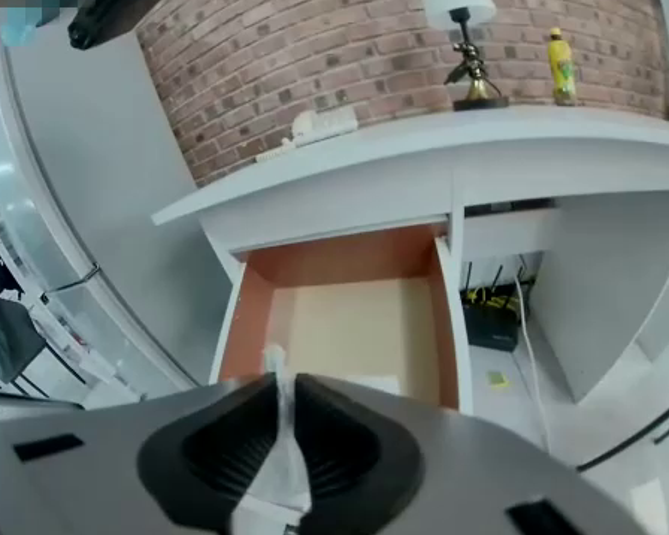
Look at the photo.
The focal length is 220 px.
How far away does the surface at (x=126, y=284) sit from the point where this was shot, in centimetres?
43.0 cm from the camera.

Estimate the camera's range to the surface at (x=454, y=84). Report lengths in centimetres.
About 54.7 cm from the camera.

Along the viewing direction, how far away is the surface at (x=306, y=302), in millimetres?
Maybe 394 mm.

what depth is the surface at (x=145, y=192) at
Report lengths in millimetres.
Looks like 505 mm.

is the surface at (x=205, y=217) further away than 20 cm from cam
Yes

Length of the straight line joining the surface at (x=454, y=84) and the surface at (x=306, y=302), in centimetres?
Around 76.3 cm, point to point.

